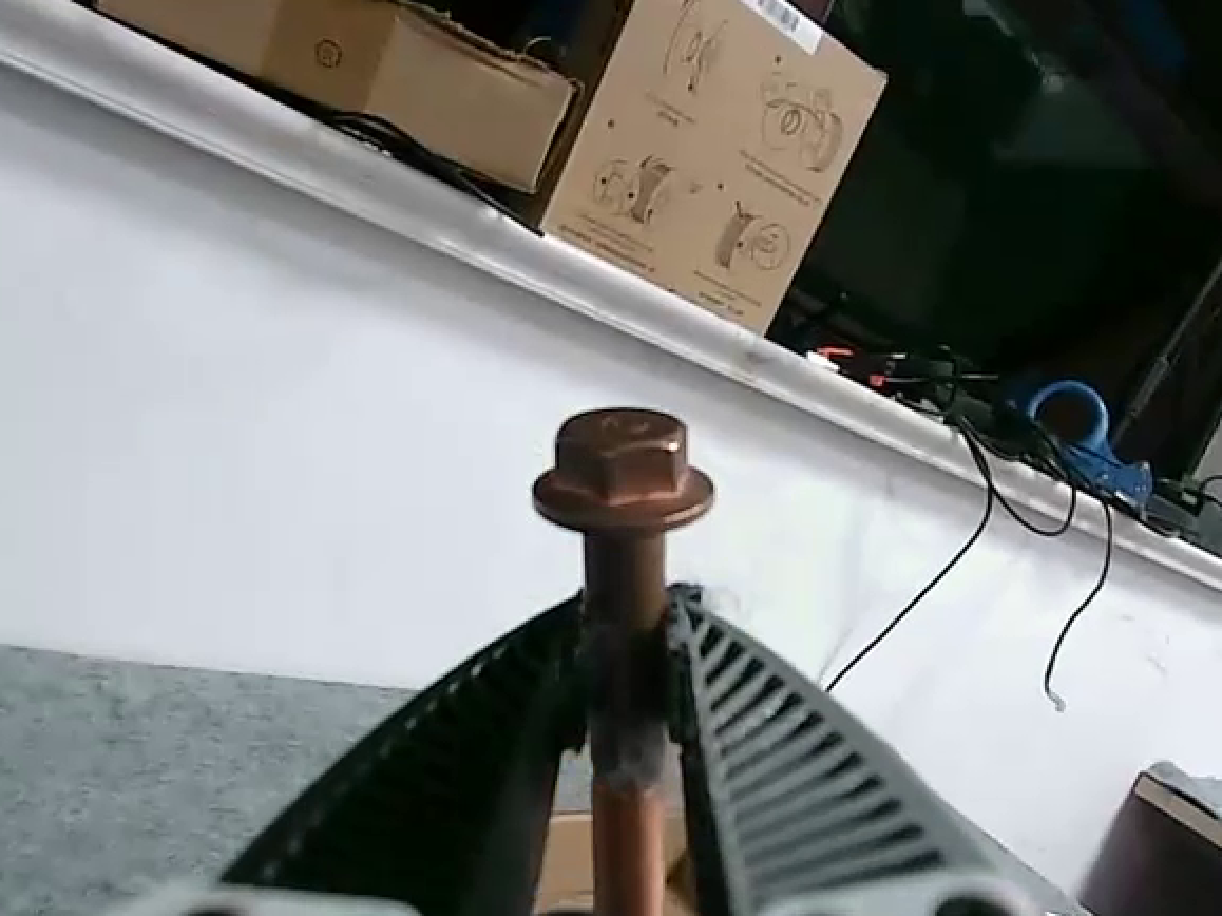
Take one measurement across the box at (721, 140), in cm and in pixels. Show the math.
Physical size ≈ 17.8 cm
Edge pixels: (571, 69), (833, 193)
Apparent size = sqrt((833 - 571)^2 + (193 - 69)^2) = 290 px
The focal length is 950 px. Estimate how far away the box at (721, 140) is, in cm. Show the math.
Depth = focal length * physical size / apparent size = 950 * 17.8 / 290 = 58.3 cm
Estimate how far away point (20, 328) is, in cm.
39.0
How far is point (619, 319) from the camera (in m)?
0.52
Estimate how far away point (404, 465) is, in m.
0.50
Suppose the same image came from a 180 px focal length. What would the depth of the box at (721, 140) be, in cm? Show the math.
Depth = focal length * physical size / apparent size = 180 * 17.8 / 290 = 11.0 cm
